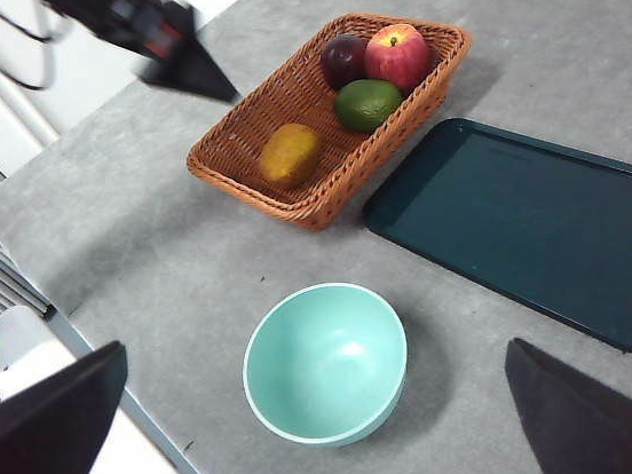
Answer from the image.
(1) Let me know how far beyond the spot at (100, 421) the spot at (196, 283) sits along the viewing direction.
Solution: 0.406 m.
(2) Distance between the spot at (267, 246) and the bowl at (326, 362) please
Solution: They're about 0.150 m apart.
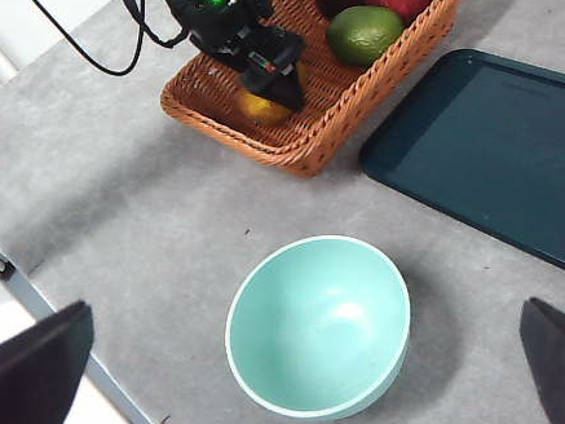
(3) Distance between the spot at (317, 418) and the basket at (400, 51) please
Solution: They're about 0.296 m apart.
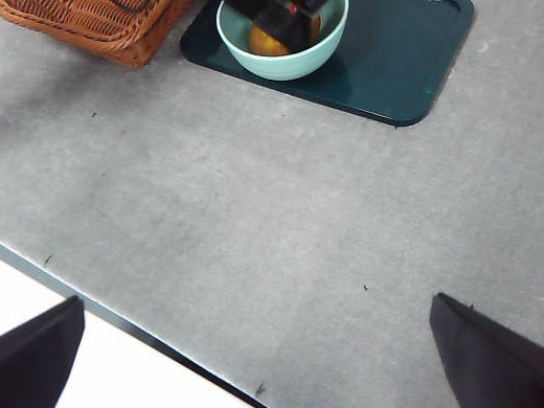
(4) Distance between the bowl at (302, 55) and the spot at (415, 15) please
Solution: They're about 0.152 m apart.
